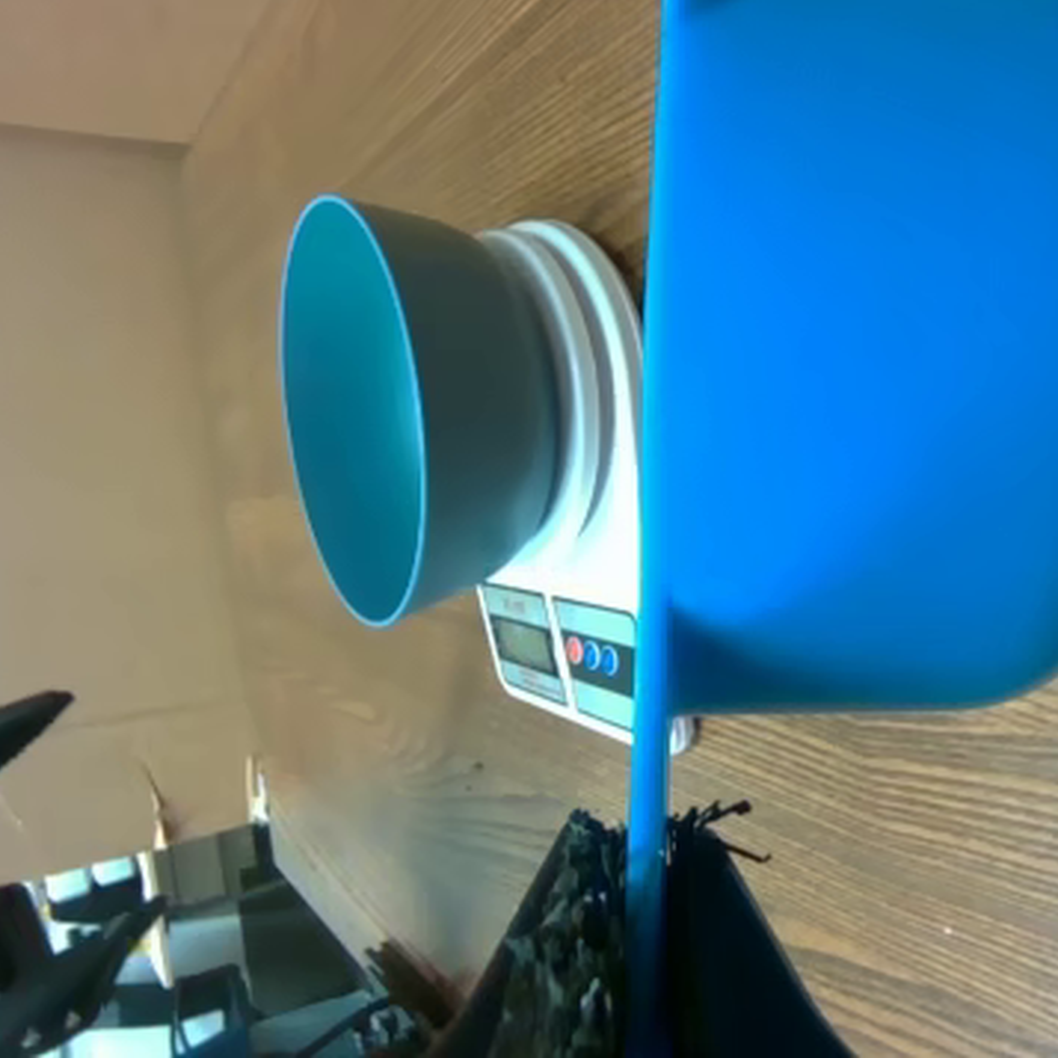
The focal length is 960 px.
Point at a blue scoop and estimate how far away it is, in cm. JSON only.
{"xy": [932, 256], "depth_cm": 8.4}
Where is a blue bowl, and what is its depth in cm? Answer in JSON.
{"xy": [413, 342], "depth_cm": 30.9}
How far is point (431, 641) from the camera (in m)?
0.61
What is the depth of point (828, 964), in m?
0.34
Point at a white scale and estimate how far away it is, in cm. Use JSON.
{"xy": [564, 594], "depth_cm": 41.7}
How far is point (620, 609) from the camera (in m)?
0.38
